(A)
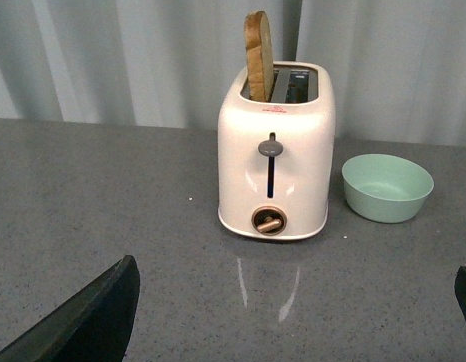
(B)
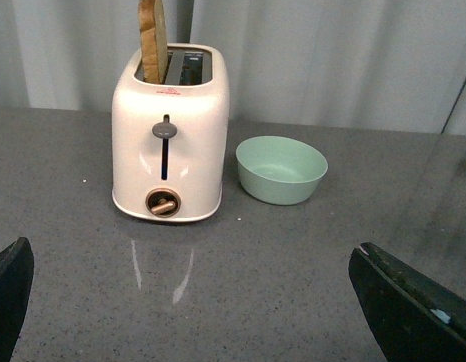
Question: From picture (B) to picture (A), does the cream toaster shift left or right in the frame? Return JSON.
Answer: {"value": "right"}

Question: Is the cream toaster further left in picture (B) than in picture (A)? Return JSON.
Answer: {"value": "yes"}

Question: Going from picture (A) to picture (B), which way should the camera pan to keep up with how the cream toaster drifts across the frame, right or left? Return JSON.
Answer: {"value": "left"}

